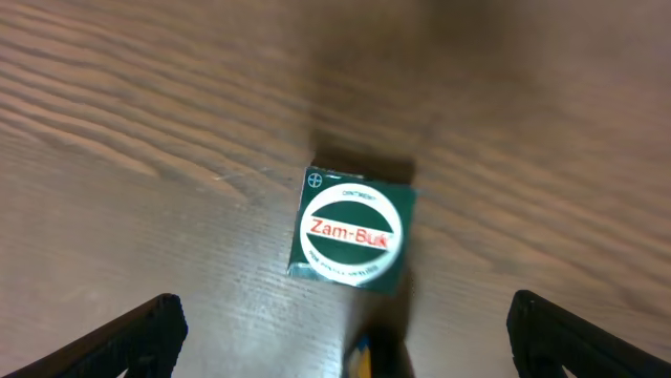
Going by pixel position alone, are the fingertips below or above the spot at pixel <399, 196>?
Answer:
below
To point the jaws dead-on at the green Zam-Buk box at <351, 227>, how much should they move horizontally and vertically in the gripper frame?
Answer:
right by 0.8 cm; down by 2.9 cm
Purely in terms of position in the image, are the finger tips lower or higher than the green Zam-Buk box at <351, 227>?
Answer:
lower
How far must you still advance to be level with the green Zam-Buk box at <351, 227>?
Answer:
about 8.9 cm
